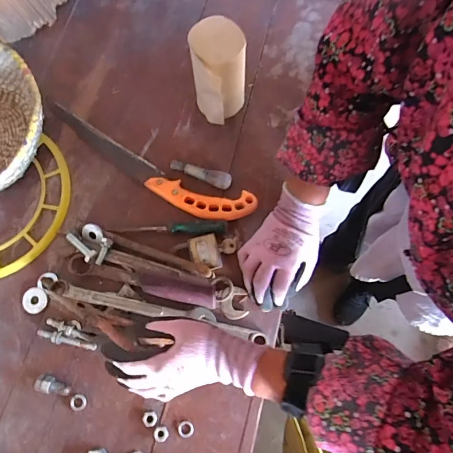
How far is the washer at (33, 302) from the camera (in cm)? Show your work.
Opposite edges: (34, 286), (34, 314)
True size ~ 3.9 cm
Size in pixels = 314 - 286 = 28 px
Focal length ~ 370 px
Depth = focal length * true size / size in pixels = 370 * 3.9 / 28 = 51.5 cm
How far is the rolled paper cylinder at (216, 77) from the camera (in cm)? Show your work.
Opposite edges: (208, 17), (223, 124)
True size ~ 15.7 cm
Size in pixels = sqrt((223 - 208)**2 + (124 - 17)**2) = 108 px
Depth = focal length * true size / size in pixels = 370 * 15.7 / 108 = 53.8 cm
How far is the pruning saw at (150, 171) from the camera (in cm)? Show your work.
Opposite edges: (50, 109), (258, 204)
True size ~ 34.8 cm
Size in pixels = sqrt((258 - 50)**2 + (204 - 109)**2) = 229 px
Depth = focal length * true size / size in pixels = 370 * 34.8 / 229 = 56.2 cm
